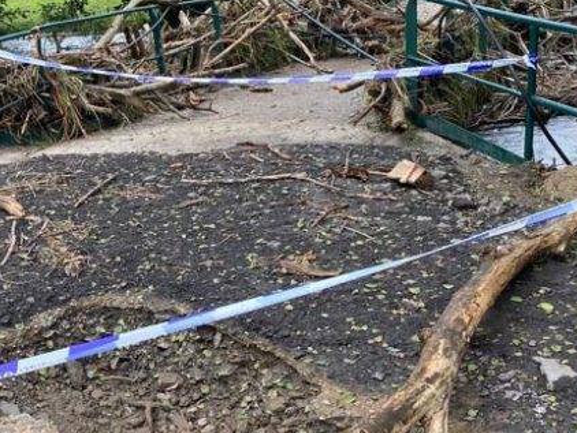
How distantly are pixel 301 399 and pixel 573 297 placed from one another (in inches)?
60.6

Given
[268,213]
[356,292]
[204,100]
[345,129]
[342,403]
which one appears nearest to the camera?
[342,403]

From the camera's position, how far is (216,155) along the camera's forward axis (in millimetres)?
7528

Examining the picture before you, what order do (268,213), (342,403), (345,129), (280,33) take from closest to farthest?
(342,403) < (268,213) < (345,129) < (280,33)

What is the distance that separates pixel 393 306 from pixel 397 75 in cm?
338

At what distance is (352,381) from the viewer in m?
4.17

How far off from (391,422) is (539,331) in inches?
50.0

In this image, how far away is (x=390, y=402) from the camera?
3509 mm

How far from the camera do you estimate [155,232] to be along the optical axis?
5850 mm

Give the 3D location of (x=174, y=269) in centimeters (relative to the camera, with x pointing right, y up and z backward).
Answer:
(-71, -33, -532)

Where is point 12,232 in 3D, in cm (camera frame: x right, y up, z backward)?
(-194, -11, -589)

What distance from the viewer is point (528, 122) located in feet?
23.2

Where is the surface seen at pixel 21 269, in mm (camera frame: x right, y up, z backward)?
(-1730, -339, -5420)

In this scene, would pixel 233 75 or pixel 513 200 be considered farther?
pixel 233 75

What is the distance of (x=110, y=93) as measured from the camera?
31.7 feet

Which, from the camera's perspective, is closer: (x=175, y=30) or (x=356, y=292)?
(x=356, y=292)

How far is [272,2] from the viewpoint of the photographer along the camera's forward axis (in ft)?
41.6

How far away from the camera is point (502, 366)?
13.6ft

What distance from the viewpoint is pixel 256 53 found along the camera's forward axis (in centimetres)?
1235

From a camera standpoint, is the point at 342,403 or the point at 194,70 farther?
the point at 194,70

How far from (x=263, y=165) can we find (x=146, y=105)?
3.35 metres

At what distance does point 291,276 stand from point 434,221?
1148 mm

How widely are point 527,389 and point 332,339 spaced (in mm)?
962
